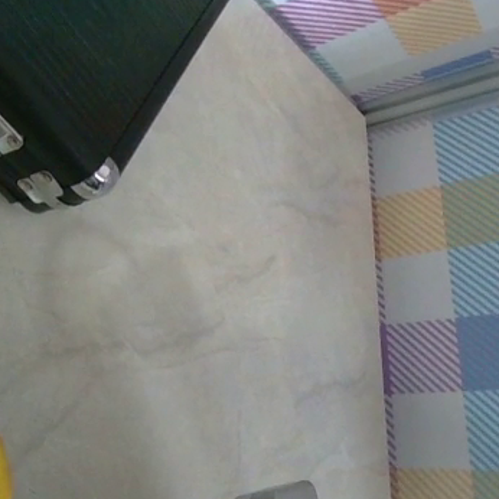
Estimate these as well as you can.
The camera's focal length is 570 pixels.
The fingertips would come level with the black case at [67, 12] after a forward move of 189 mm.
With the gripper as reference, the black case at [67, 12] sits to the left.
